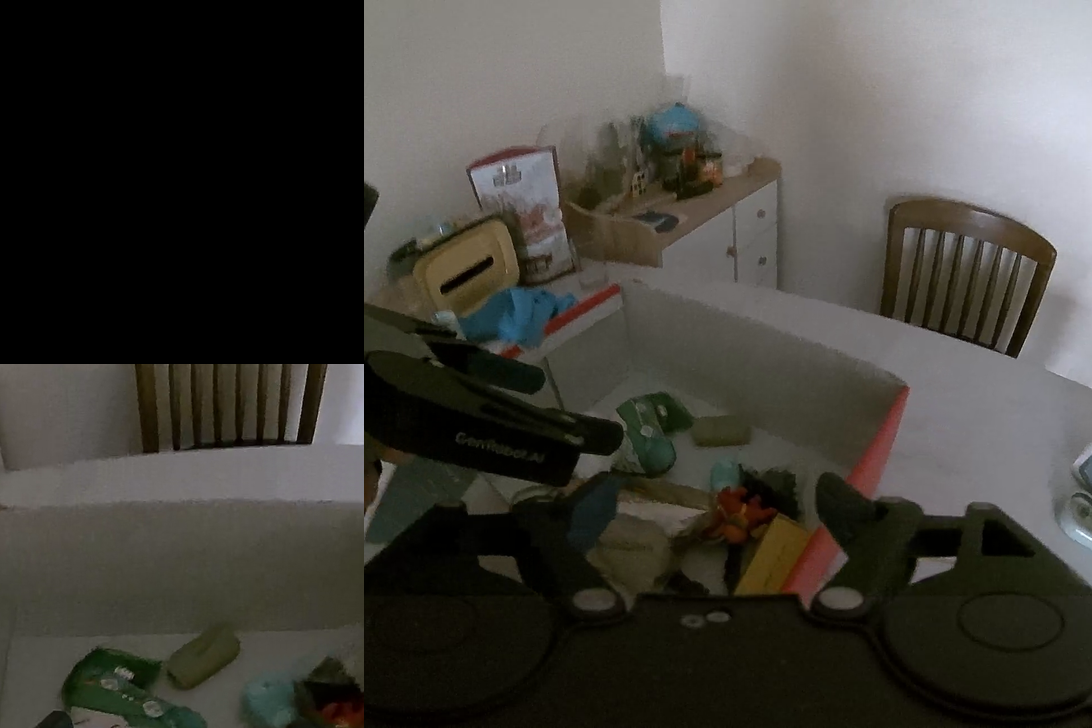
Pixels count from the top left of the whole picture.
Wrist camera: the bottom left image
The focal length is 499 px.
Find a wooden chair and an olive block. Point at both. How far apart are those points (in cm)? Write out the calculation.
Wooden chair: at (231, 372), depth ≈ 102.1 cm
Olive block: at (205, 654), depth ≈ 31.2 cm
Gap across the image ≈ 54.8 cm
Depth gap = 102.1 - 31.2 = 70.9 cm
Distance = √(gap across the image² + depth gap²) = √(54.8² + 70.9²) = 89.6 cm
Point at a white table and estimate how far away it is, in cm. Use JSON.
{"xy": [324, 479], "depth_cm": 47.2}
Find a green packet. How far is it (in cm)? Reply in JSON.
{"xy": [137, 711], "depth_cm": 25.6}
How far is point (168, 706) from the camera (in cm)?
26.4
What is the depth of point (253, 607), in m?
0.322
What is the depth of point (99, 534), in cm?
27.8
